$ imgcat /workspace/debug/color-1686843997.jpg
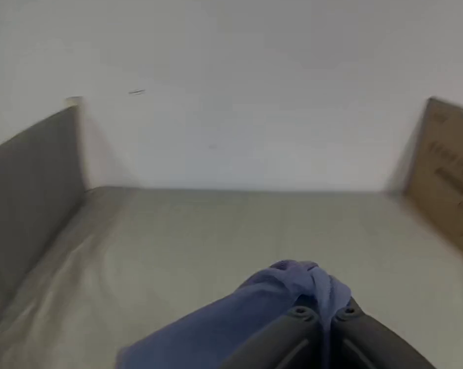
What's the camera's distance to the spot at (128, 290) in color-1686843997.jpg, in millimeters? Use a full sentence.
The spot at (128, 290) in color-1686843997.jpg sits 704 millimetres from the camera.

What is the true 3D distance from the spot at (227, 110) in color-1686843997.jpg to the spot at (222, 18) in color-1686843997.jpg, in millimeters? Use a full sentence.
The Euclidean distance from the spot at (227, 110) in color-1686843997.jpg to the spot at (222, 18) in color-1686843997.jpg measures 354 millimetres.

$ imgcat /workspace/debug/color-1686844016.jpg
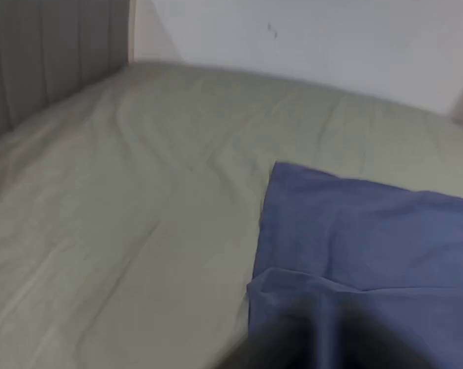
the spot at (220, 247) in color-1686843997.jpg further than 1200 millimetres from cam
No

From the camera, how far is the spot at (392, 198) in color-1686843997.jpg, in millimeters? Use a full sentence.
The distance between the lens and the spot at (392, 198) in color-1686843997.jpg is 1145 millimetres.

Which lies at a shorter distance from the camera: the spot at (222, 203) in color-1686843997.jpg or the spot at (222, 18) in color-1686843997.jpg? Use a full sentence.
Out of the spot at (222, 203) in color-1686843997.jpg and the spot at (222, 18) in color-1686843997.jpg, closest to the camera is the spot at (222, 18) in color-1686843997.jpg.

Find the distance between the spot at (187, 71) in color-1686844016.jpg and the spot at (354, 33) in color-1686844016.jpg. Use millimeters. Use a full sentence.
The direct distance between the spot at (187, 71) in color-1686844016.jpg and the spot at (354, 33) in color-1686844016.jpg works out to 630 millimetres.

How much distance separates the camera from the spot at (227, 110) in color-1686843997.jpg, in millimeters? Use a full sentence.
The spot at (227, 110) in color-1686843997.jpg is at a depth of 1077 millimetres.

